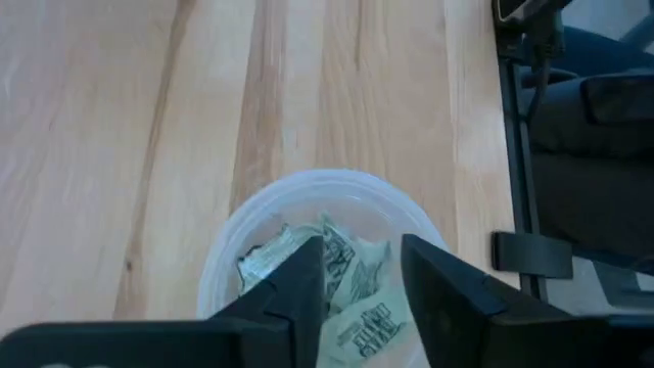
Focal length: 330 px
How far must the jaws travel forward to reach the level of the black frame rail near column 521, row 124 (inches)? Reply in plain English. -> Moving straight along its axis, the tool tip reaches the level of the black frame rail near column 521, row 124 after 5.7 inches.
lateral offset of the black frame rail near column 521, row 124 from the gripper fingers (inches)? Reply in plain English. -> For the fingers to line up with the black frame rail near column 521, row 124, the hand should shift 5.1 inches to the right.
